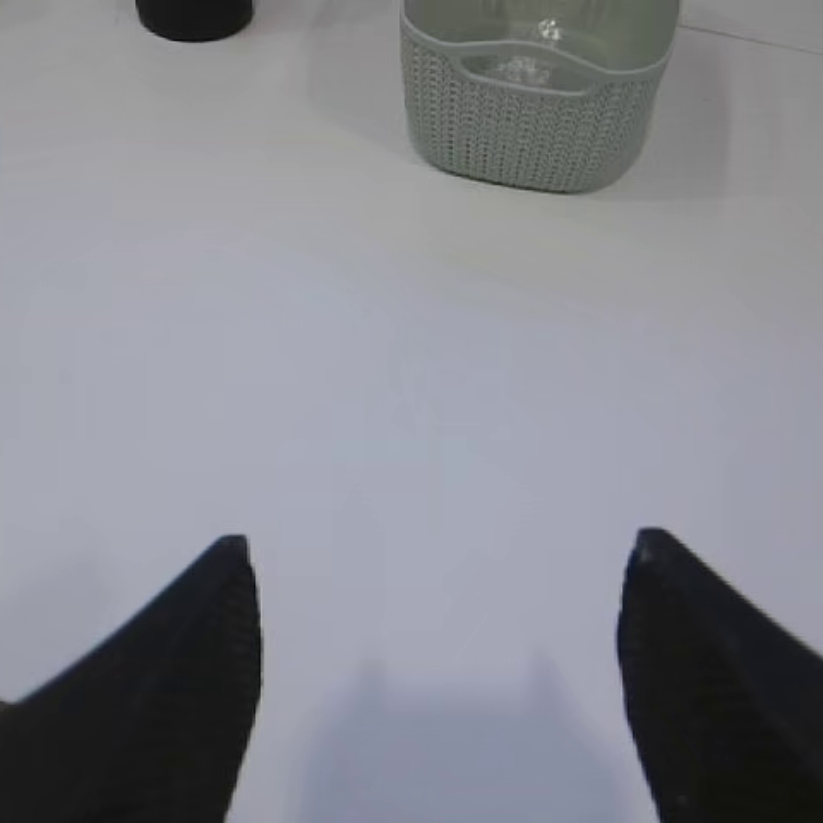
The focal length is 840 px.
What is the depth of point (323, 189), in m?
0.492
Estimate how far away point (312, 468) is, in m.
0.376
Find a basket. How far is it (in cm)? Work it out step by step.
Location: (537, 110)
Edges: (405, 96), (655, 96)
Apparent span = 655 - 405 = 250 px
Actual span ≈ 13.9 cm
Depth = focal length · actual span / apparent span = 840 · 13.9 / 250 = 46.7 cm
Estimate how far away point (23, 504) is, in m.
0.354
